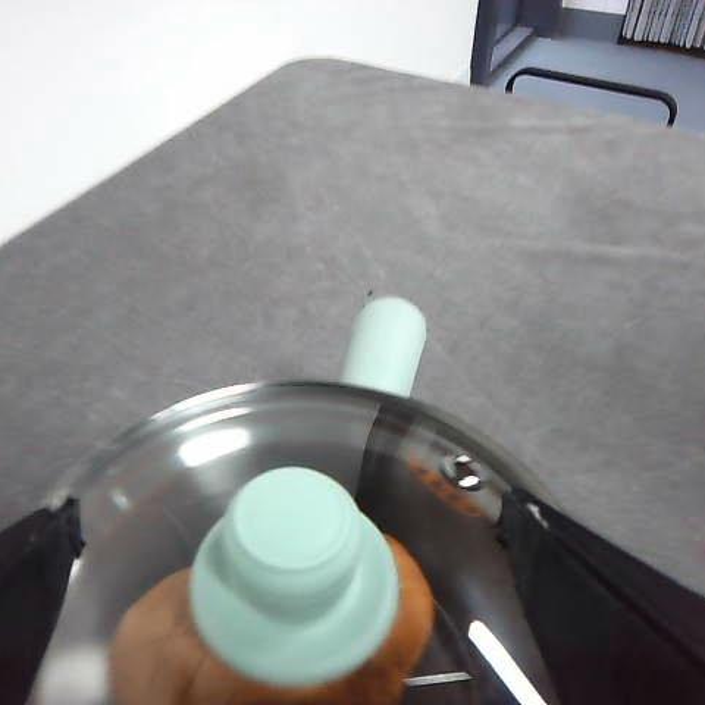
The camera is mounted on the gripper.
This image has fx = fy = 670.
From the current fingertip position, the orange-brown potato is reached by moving 3.4 cm left, 6.1 cm down and 2.5 cm forward.
